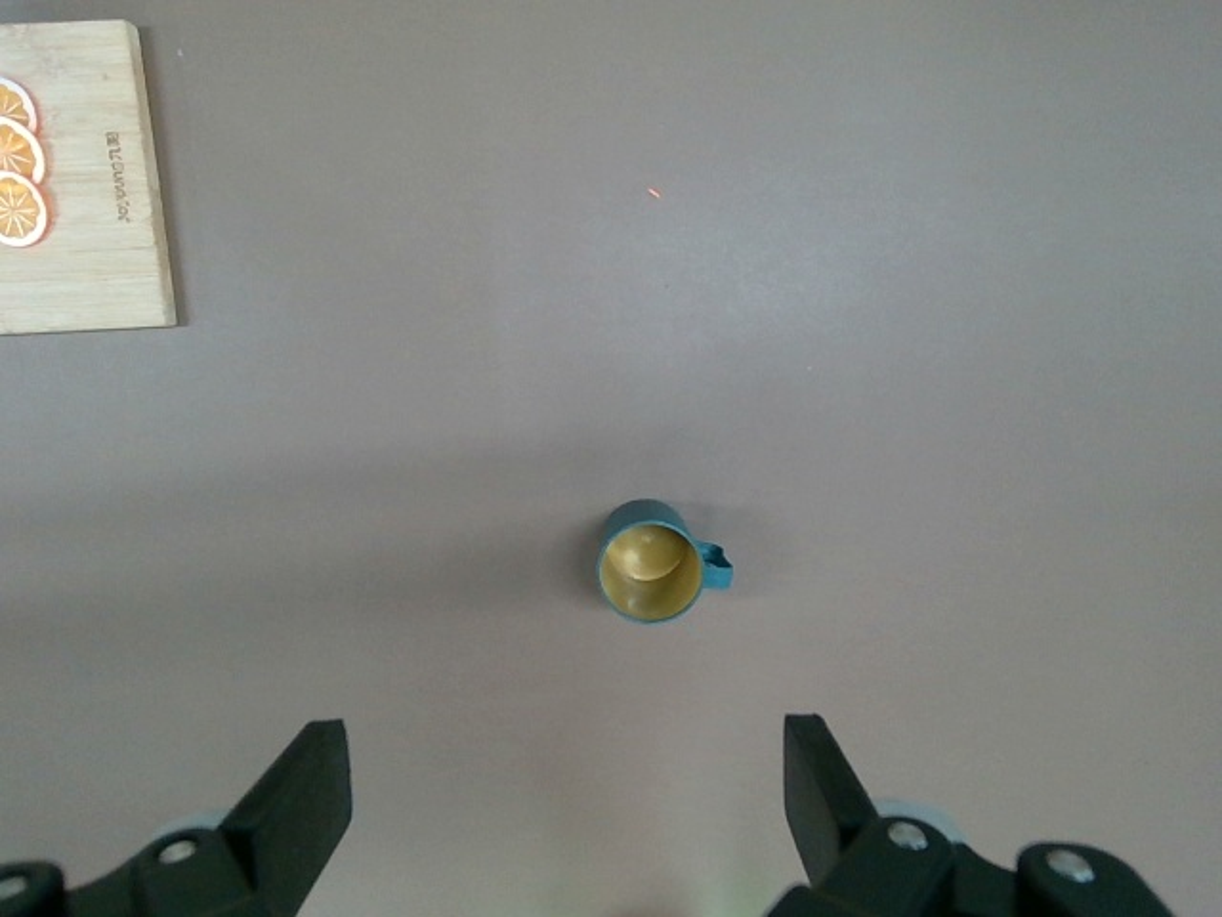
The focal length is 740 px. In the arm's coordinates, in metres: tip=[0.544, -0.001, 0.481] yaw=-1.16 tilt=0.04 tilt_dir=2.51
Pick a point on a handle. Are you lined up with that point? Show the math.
Handle: pixel (718, 572)
Spot straight below the gripper: (618, 453)
Gap right in the picture ~ 0.080 m
Gap up in the picture ~ -0.085 m
Picture right, in the arm's axes = (cos(yaw), sin(yaw)) = (cos(-1.16), sin(-1.16)) = (0.399, -0.917)
Picture up, in the arm's axes = (-sin(yaw), cos(yaw)) = (0.917, 0.399)
Move = gap right * picture right + gap up * picture up = 0.080 * (0.399, -0.917) + (-0.085) * (0.917, 0.399) = (-0.046, -0.107) m
Target = tip + move = (0.544, -0.001) + (-0.046, -0.107) = (0.498, -0.108) m
Distance to move = sqrt((-0.046)**2 + (-0.107)**2) = 0.116 m
Lined up (within 0.02 m)? 0.116 >= 0.02, so no
